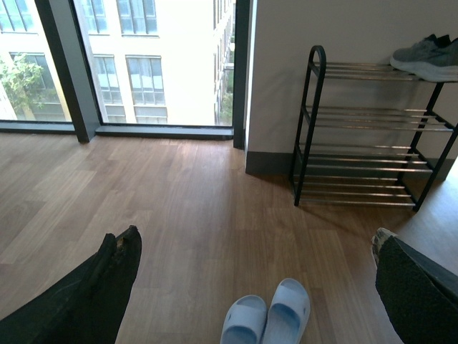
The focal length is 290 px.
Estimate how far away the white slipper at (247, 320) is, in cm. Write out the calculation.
Actual span ~ 7.9 cm
Edge pixels: (226, 317), (264, 324)
Span in the image = sqrt((264 - 226)**2 + (324 - 317)**2) = 39 px
Distance from the camera = focal length * actual span / span in the image = 290 * 7.9 / 39 = 58.7 cm
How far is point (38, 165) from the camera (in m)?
1.152
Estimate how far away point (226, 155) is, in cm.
124.2
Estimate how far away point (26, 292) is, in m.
0.685
